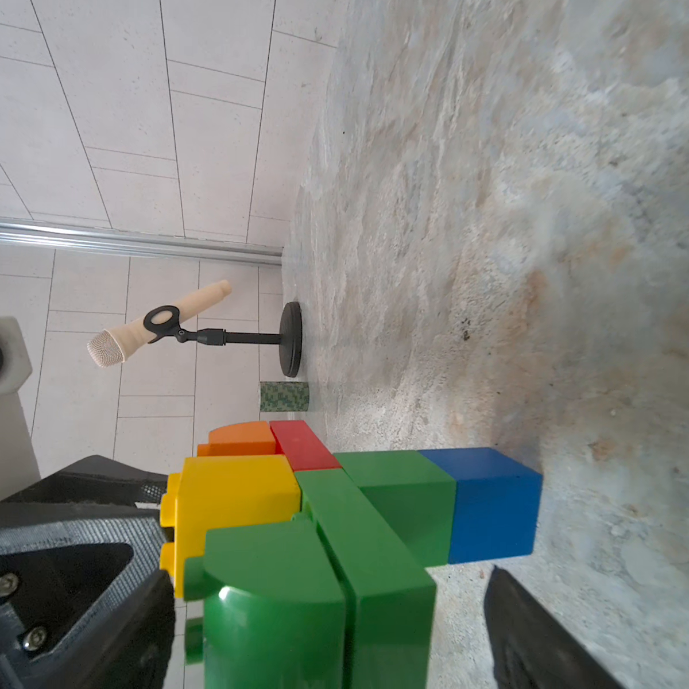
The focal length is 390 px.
Question: If the yellow brick at (227, 491) were turned to face toward the blue brick at (499, 486), which way would it face in the image, left or right?
Answer: right

Question: Copying the photo's arrangement of the blue brick at (499, 486) and the yellow brick at (227, 491) onto a shelf, which side would the blue brick at (499, 486) occupy, right or left?
Answer: right

